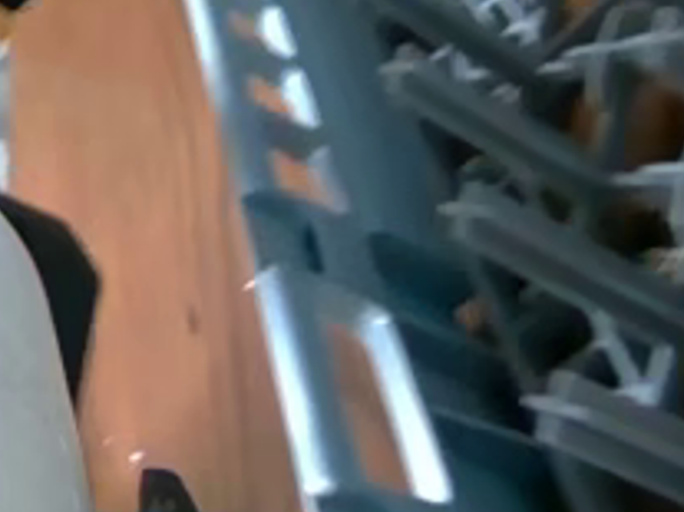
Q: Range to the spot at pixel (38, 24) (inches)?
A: Approximately 30.8in.
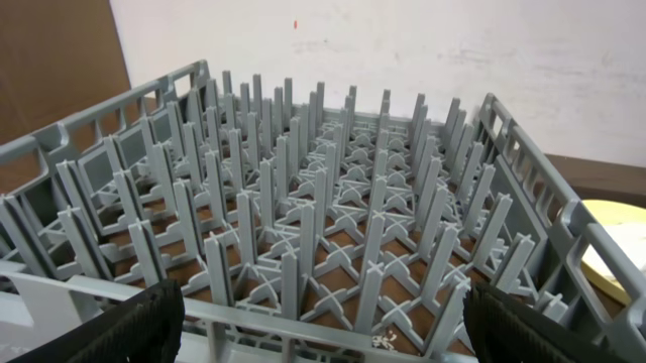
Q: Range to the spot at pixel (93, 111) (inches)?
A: Approximately 13.9in.
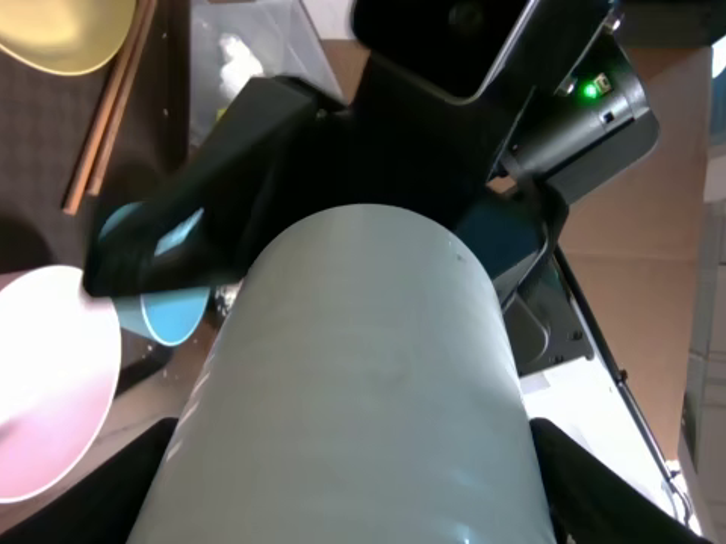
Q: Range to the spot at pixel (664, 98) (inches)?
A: Approximately 33.0in.
